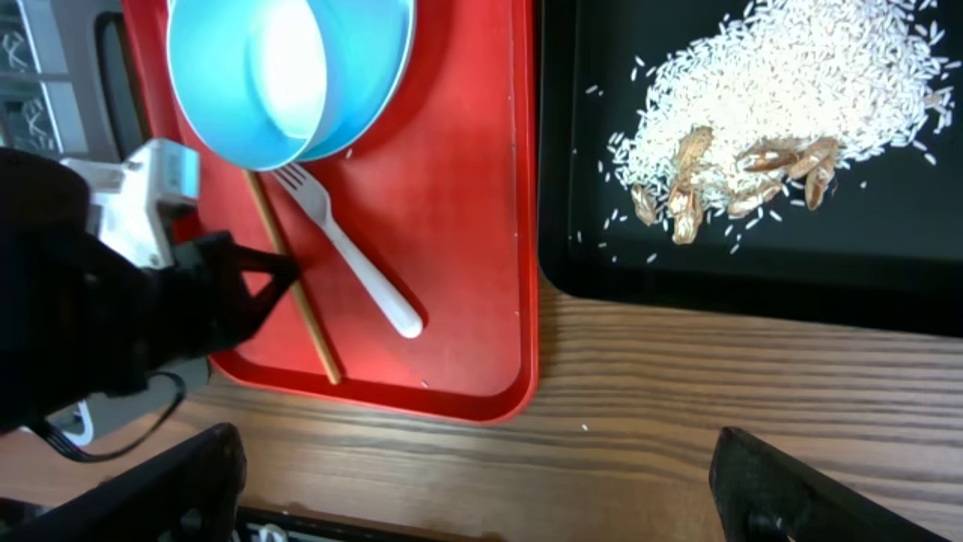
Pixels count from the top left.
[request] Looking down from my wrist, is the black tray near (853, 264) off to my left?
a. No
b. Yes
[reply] a. No
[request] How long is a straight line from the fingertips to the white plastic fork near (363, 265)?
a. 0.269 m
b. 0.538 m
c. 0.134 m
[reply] a. 0.269 m
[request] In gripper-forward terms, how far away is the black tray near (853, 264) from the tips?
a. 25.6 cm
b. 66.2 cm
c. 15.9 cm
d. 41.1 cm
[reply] c. 15.9 cm
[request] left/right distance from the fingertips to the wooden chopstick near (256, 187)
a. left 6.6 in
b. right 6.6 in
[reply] a. left 6.6 in
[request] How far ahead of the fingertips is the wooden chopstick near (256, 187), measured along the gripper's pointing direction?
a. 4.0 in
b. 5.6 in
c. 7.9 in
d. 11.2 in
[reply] d. 11.2 in
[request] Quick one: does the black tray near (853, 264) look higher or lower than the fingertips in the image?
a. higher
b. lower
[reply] a. higher
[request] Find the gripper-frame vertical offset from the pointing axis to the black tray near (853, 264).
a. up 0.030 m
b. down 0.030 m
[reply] b. down 0.030 m
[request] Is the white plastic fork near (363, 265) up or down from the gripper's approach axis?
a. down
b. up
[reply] a. down
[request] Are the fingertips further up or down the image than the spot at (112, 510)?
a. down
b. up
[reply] b. up
